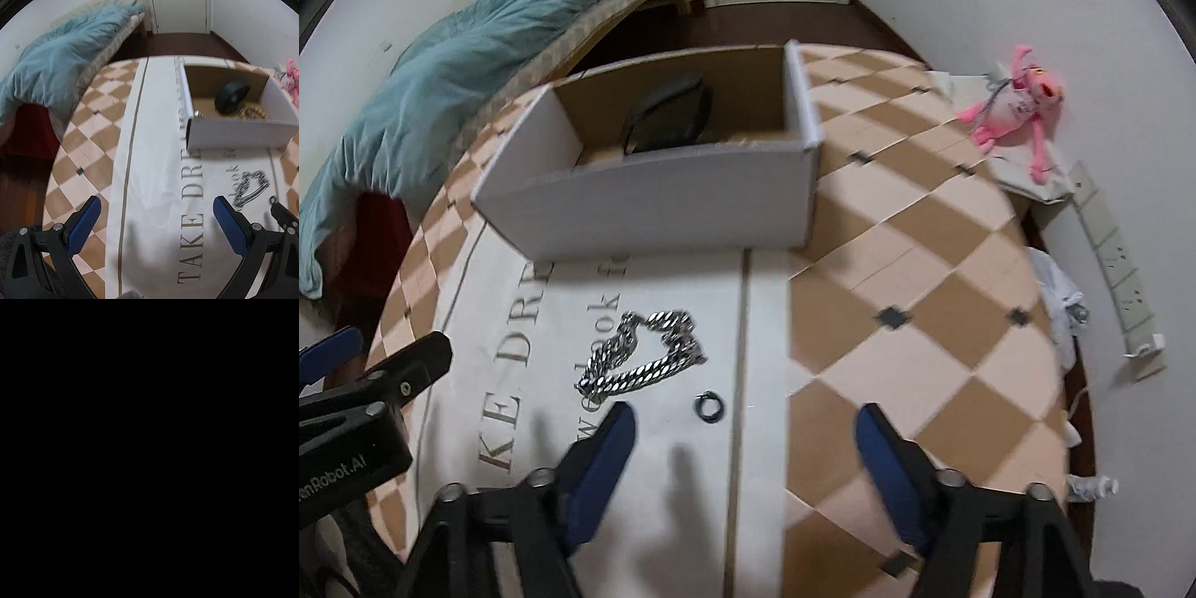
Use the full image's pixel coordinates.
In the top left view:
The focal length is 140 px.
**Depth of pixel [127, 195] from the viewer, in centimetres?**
17.6 centimetres.

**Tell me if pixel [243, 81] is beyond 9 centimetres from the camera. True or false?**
True.

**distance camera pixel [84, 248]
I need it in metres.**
0.146 metres.

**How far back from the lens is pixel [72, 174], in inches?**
8.1 inches.

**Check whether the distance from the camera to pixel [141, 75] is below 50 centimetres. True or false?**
True.

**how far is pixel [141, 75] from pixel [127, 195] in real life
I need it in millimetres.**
268 millimetres.

